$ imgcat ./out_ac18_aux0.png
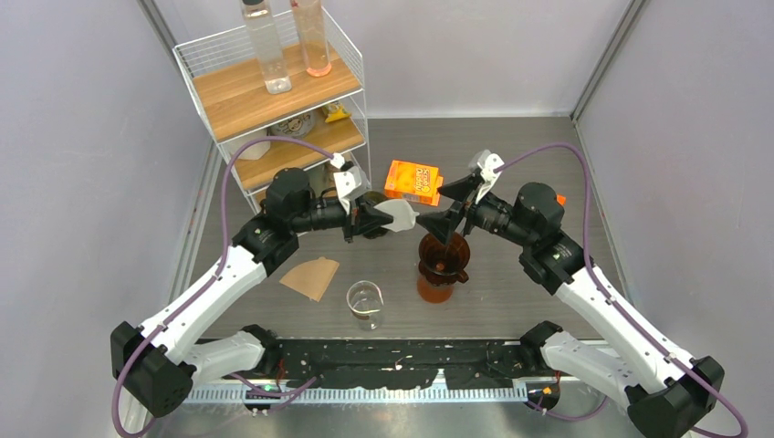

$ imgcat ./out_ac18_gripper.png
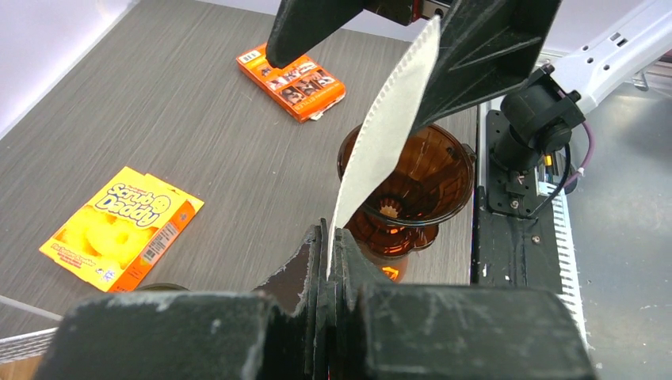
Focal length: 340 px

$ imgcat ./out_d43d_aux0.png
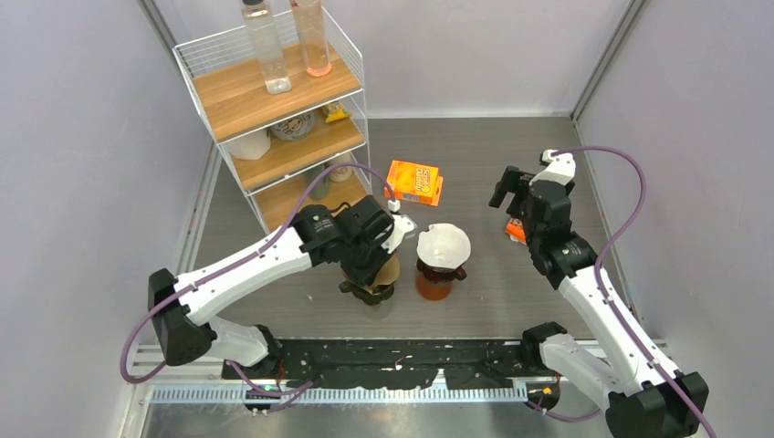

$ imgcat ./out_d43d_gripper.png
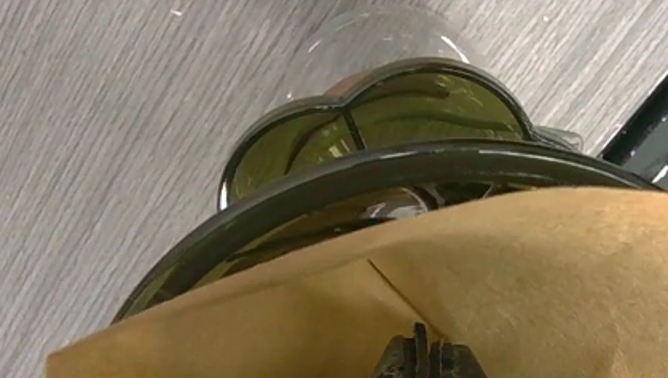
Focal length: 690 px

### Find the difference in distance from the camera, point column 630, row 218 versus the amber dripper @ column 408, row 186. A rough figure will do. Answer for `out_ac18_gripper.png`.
around 165 millimeters

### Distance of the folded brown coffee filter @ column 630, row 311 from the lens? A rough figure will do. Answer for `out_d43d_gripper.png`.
around 106 millimeters

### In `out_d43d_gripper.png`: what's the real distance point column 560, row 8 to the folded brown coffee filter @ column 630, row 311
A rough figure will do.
around 199 millimeters

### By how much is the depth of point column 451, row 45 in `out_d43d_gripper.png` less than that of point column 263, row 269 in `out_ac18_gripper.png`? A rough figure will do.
144 millimeters

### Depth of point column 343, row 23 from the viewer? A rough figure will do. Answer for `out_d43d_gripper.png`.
around 282 millimeters

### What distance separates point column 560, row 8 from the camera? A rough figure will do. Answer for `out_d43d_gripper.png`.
around 277 millimeters

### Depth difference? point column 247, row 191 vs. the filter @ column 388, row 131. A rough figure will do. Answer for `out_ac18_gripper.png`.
around 361 millimeters

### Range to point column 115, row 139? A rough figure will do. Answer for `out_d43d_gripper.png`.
around 302 millimeters

